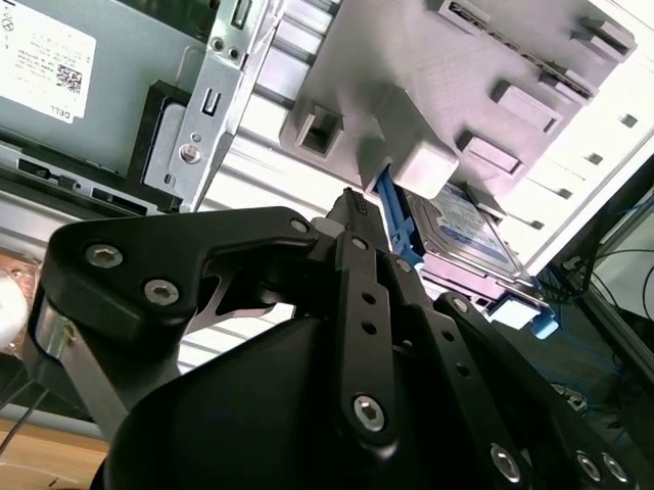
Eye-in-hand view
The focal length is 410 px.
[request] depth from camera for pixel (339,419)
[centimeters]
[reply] 6.1
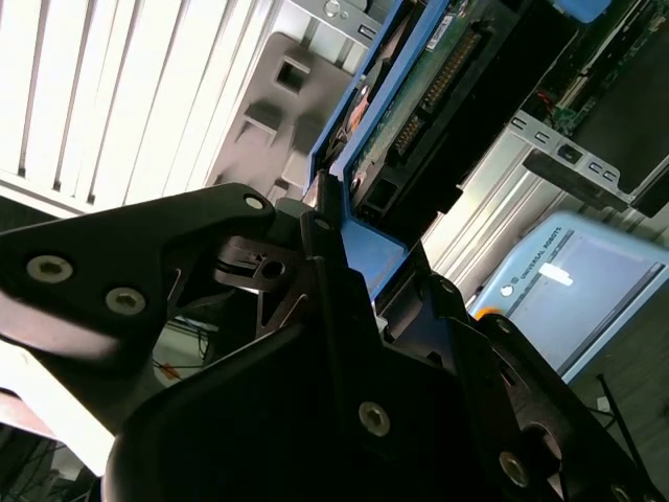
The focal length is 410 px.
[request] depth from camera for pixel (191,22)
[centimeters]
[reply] 40.7
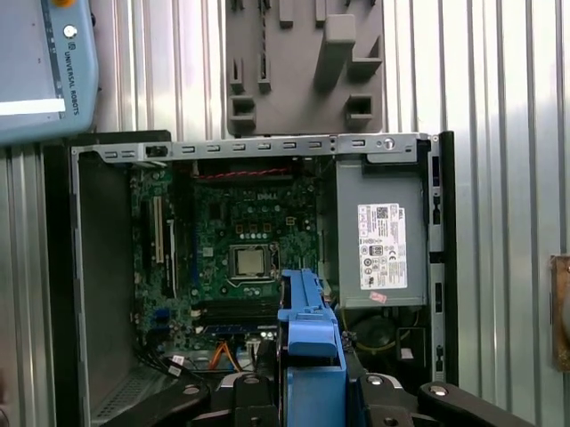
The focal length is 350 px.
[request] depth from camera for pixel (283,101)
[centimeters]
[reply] 46.5
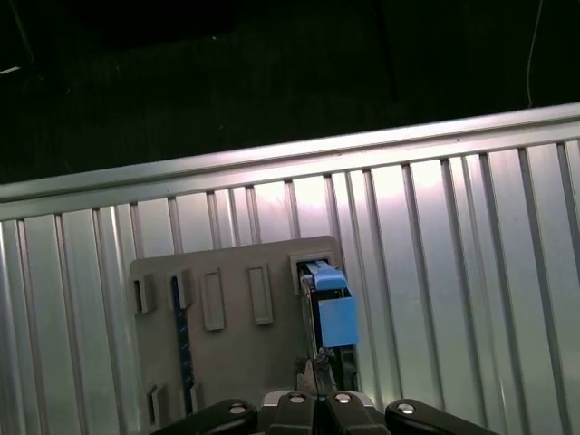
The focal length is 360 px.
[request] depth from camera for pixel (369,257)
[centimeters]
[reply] 35.8
